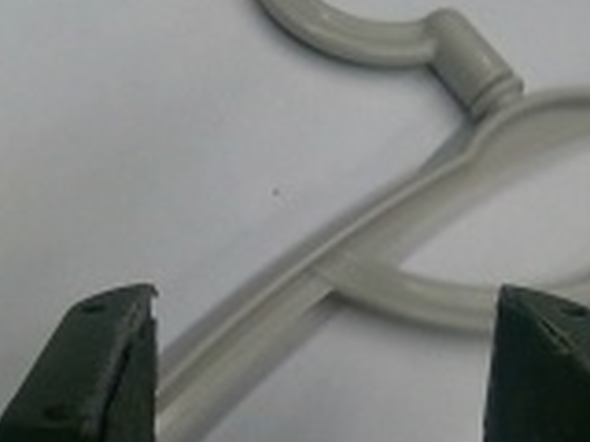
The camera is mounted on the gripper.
From where this photo was taken, how far away is the spot at (566,130)? Report lengths in millimeters. Return JSON.
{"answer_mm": 202}
Measure how far the spot at (256,414) and the spot at (429,193) are from each other. Report lengths in millimeters. Return JSON.
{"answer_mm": 66}
Based on this photo, what's the distance between the spot at (237,344) and the spot at (566,130)? Report lengths in millimeters. Return JSON.
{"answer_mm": 100}
Give the depth of the spot at (237,344) relative to the camera. Report lengths in millimeters. Return JSON.
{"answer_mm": 158}
how far away is the spot at (42,108) from the spot at (366,241)
Report lengths in millimeters. Return JSON.
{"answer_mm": 79}
